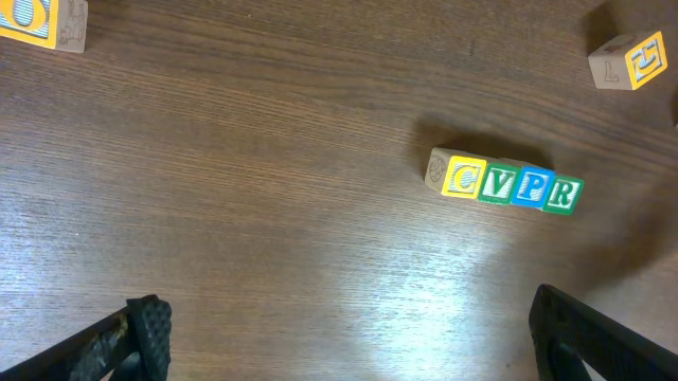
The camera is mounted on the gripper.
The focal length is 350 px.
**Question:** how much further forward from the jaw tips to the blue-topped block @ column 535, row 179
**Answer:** 16.8 centimeters

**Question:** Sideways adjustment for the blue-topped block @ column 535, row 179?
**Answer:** 15.0 centimeters right

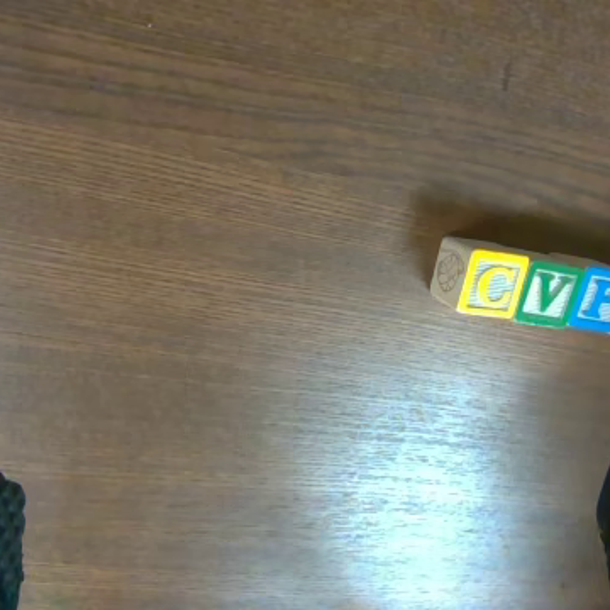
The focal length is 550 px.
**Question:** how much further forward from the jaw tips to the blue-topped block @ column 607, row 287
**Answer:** 16.8 centimeters

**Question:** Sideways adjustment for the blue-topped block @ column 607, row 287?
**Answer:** 15.0 centimeters right

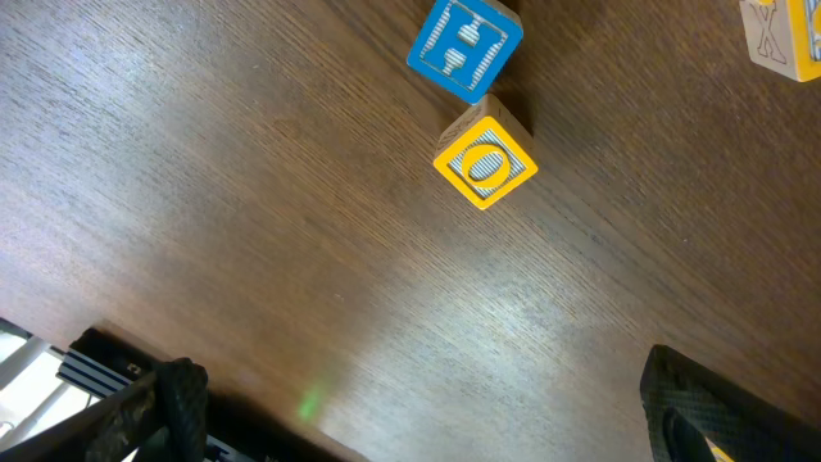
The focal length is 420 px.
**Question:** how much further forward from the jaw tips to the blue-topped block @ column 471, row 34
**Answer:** 8.1 centimeters

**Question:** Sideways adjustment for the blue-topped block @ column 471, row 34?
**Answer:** 2.1 centimeters right

